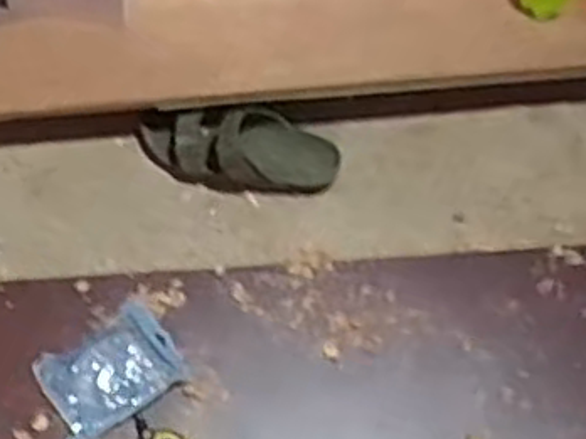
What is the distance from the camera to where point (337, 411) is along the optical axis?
50.25 inches

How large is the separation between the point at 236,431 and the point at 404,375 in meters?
0.233

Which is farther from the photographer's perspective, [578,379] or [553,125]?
[553,125]

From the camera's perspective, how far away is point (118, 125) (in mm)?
1434

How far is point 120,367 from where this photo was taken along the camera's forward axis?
1.242 m

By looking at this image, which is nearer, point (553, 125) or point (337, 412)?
point (337, 412)

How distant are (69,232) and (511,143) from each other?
0.651 m

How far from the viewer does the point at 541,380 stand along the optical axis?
1.338 metres

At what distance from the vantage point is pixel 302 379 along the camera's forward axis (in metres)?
1.296

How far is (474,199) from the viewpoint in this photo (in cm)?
147.7

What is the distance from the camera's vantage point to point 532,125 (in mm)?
1524

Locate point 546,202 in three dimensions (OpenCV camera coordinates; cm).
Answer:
(35.2, -2.2, 148.9)

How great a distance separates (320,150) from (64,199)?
1.238ft

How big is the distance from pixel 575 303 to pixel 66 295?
2.243ft

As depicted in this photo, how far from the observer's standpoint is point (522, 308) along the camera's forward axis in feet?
4.562

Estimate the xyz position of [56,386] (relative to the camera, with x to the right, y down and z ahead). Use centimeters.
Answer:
(-30.2, 21.4, 123.3)

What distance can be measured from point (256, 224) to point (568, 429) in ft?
1.586

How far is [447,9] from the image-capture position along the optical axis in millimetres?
1535

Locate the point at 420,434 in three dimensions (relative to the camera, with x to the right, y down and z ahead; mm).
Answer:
(156, 271, 1271)

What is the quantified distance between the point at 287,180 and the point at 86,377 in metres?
0.420
